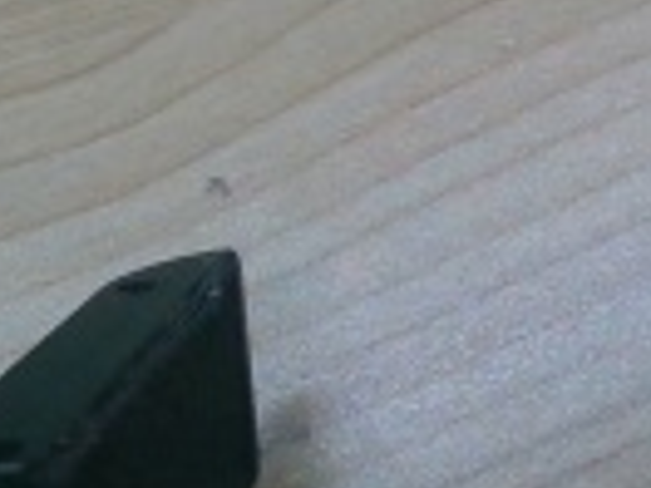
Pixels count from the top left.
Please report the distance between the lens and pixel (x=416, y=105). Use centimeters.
12.6 cm
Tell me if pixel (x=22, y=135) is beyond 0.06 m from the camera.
yep
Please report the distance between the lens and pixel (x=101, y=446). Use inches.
2.7 in
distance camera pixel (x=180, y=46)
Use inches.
5.4 in
